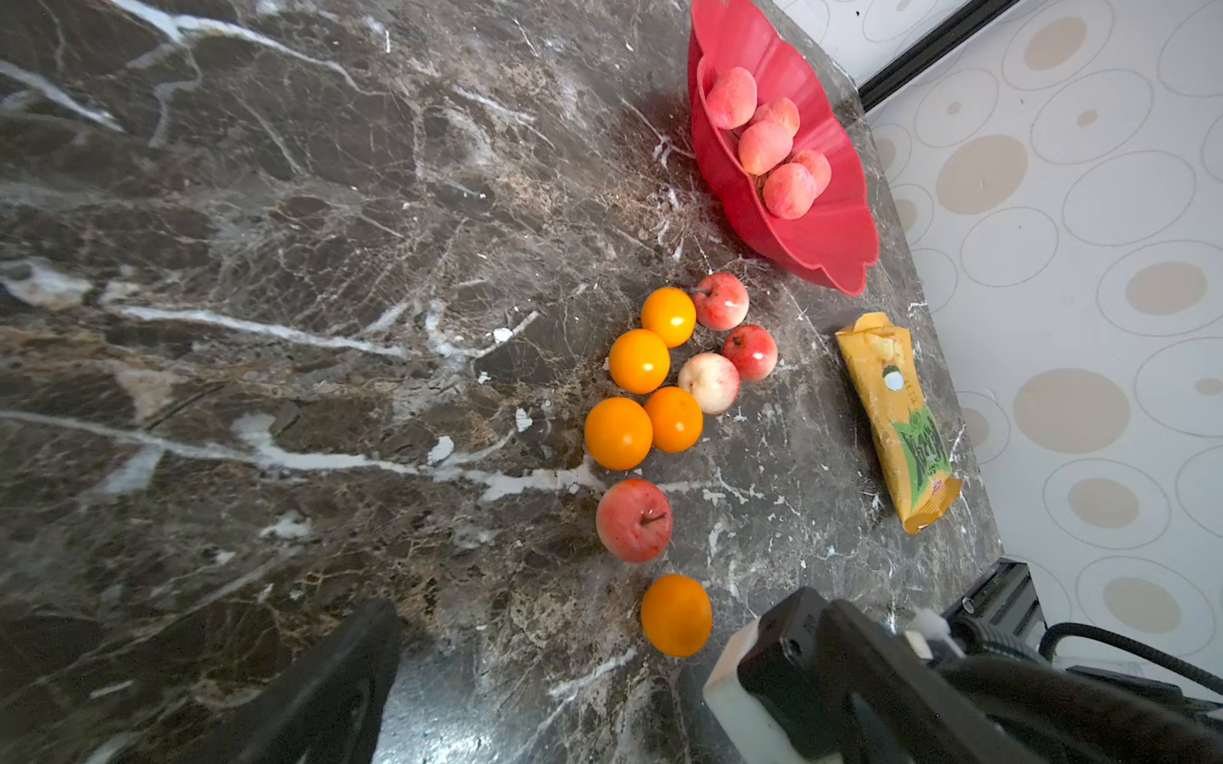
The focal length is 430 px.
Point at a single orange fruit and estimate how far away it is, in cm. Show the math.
Pixel: (676, 615)
Endpoints: (640, 616), (713, 616)
Apparent size = 713 - 640 = 73 px
True size ≈ 3.3 cm
Depth = focal length × true size / apparent size = 430 × 3.3 / 73 = 19.4 cm
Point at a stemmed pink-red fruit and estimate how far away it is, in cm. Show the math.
Pixel: (634, 521)
Endpoints: (596, 521), (672, 521)
Apparent size = 672 - 596 = 76 px
True size ≈ 3.4 cm
Depth = focal length × true size / apparent size = 430 × 3.4 / 76 = 19.2 cm
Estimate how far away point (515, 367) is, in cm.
20.5
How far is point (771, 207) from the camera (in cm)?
38.6
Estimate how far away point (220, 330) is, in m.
0.143
